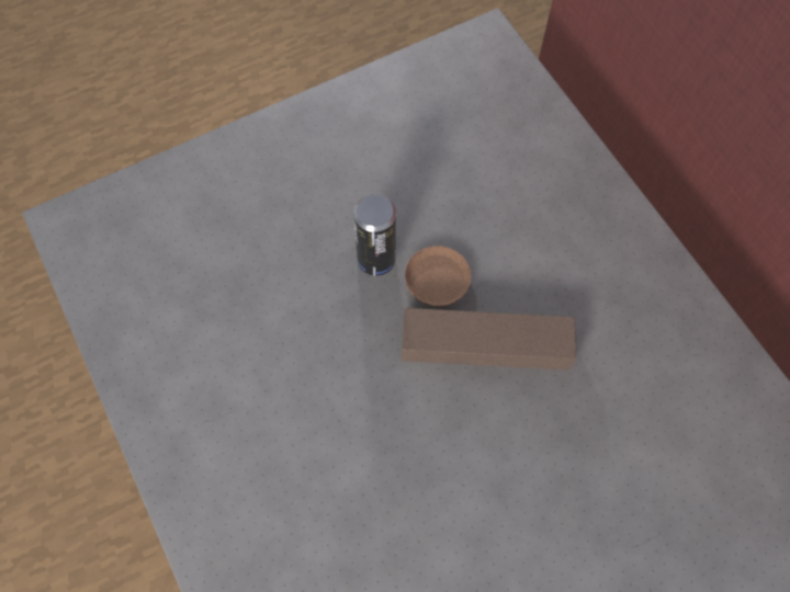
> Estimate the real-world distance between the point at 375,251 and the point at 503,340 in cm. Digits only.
19.8
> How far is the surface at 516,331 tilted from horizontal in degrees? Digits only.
0
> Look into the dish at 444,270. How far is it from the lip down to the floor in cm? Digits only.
1.2
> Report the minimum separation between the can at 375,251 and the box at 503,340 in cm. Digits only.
7.1
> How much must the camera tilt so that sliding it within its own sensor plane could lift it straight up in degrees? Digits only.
66
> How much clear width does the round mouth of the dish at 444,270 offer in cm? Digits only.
8.7
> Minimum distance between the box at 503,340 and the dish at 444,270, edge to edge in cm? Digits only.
1.7
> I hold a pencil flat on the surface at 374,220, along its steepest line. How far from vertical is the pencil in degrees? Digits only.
89
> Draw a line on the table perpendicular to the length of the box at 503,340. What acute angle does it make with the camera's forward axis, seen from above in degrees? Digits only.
3
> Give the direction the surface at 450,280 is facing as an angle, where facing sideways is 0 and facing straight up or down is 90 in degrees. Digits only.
90
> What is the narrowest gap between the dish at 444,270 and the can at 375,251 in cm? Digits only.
1.7
